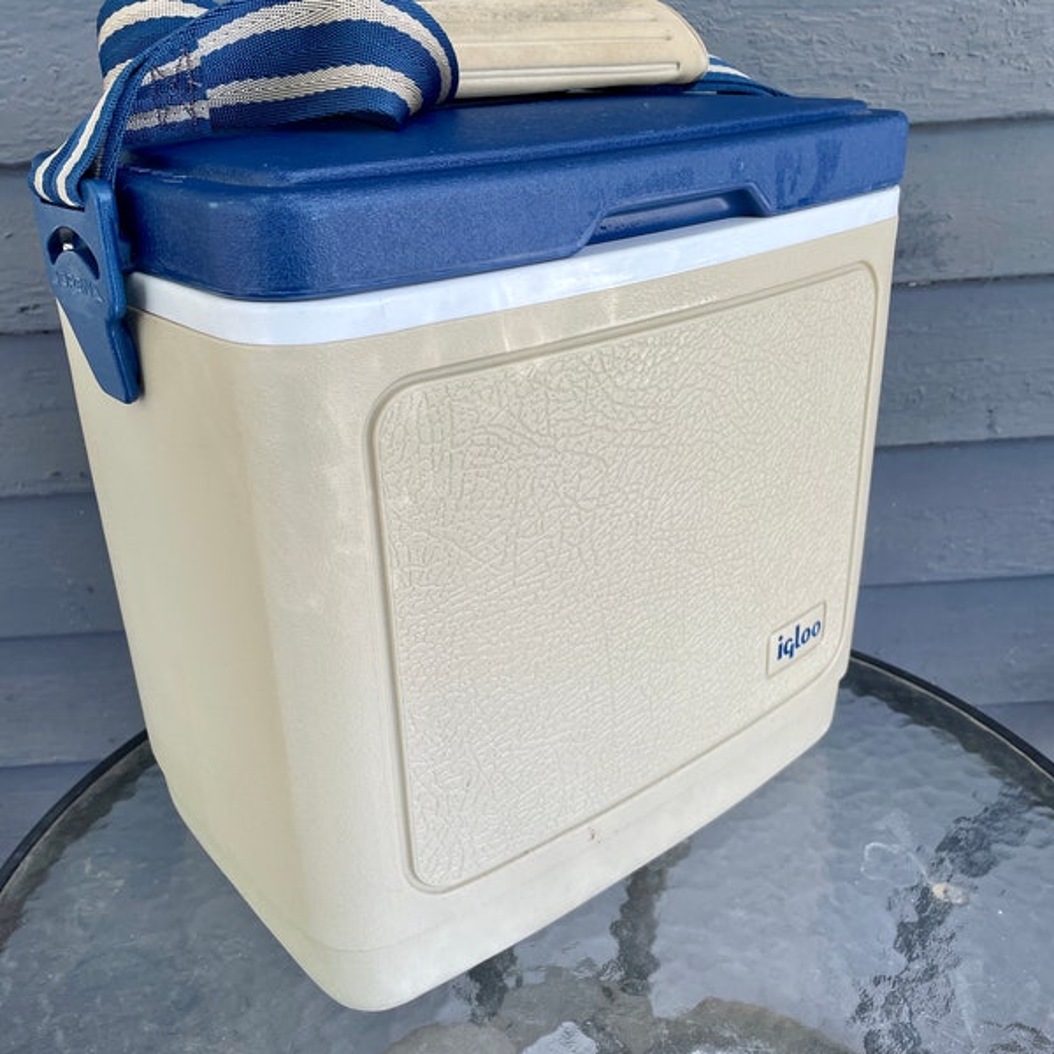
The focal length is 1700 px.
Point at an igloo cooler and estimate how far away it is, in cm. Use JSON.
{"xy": [489, 492], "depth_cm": 63.3}
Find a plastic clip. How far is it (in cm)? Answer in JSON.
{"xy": [92, 283], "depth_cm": 62.2}
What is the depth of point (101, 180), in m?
0.606
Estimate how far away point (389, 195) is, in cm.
57.0
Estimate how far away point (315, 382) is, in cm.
58.1
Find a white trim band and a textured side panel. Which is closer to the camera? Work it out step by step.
White trim band: pixel (503, 283), depth ~ 60.6 cm
Textured side panel: pixel (613, 559), depth ~ 68.6 cm
Depths: 60.6 < 68.6
Closer: white trim band
